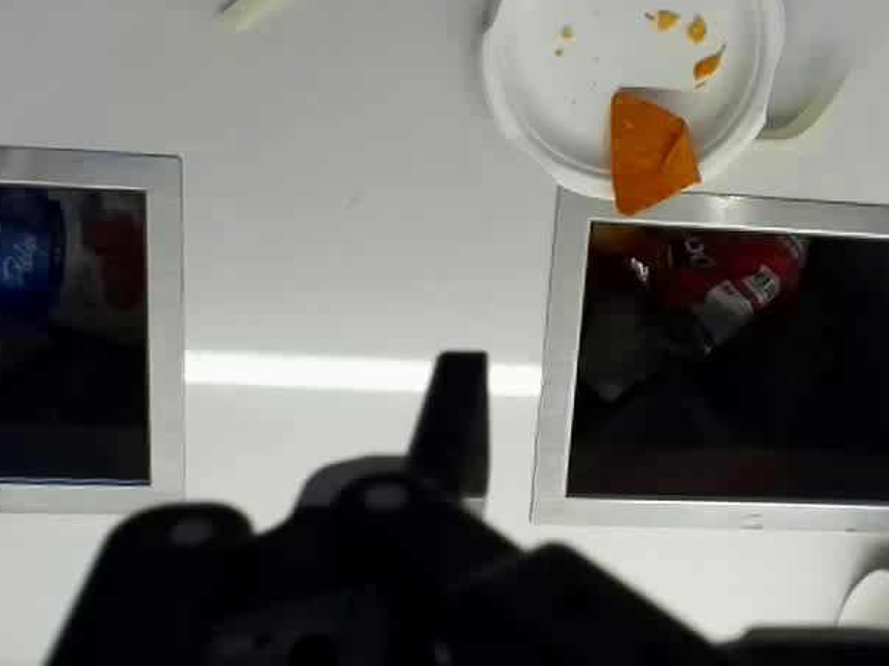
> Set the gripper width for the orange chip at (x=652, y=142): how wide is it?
Roughly 0.040m.
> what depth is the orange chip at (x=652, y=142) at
The camera is 0.527m from the orange chip at (x=652, y=142).
